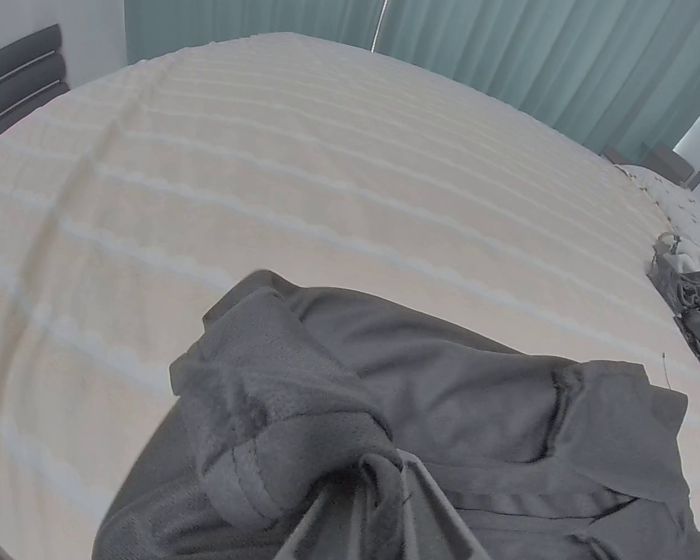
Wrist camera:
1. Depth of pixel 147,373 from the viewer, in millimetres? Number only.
146
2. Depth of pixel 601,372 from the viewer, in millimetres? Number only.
171
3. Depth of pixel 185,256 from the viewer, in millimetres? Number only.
204
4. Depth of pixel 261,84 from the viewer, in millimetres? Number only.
465
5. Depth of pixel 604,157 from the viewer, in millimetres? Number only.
1223
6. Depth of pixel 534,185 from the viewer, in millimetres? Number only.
440
